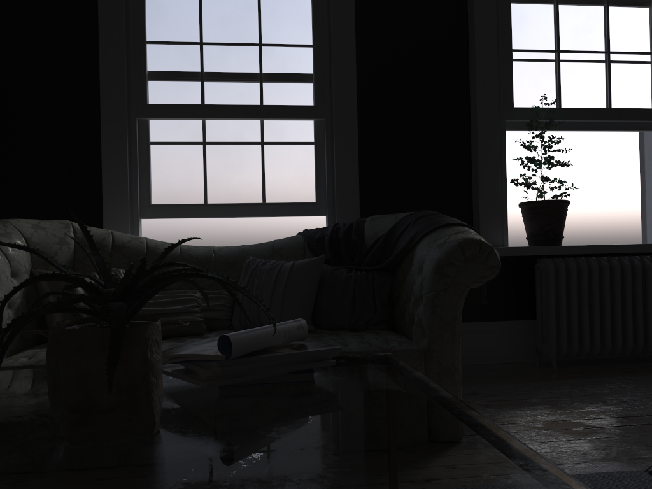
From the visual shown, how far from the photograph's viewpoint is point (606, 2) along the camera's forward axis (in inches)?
178

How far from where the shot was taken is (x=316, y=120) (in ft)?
13.9

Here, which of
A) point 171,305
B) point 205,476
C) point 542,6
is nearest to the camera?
point 205,476

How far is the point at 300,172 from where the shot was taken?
427 centimetres

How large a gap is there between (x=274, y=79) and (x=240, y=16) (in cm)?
52

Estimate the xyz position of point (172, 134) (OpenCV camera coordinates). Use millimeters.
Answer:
(-1131, -891, 4152)

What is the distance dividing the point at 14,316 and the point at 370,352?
1807mm

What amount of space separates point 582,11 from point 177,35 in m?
3.17

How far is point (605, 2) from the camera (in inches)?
178

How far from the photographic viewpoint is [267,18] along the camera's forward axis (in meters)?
4.19

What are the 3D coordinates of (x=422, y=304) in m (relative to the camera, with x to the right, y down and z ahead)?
(0.49, 0.25, 2.87)

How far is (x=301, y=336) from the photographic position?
4.72 ft

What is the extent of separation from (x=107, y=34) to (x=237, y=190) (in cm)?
141

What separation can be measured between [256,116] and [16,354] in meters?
2.31

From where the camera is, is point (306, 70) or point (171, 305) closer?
point (171, 305)

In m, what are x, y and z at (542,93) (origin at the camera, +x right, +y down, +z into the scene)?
(1.71, -1.28, 4.45)

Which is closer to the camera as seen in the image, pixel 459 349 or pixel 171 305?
pixel 459 349

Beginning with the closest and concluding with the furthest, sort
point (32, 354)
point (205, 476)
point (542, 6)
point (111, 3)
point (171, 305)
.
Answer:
point (205, 476) → point (32, 354) → point (171, 305) → point (111, 3) → point (542, 6)

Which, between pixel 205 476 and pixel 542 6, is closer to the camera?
pixel 205 476

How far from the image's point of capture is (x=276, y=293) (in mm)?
3196

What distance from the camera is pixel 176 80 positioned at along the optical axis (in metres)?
4.10

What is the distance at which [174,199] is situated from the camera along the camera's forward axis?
415cm

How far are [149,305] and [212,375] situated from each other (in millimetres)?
1953
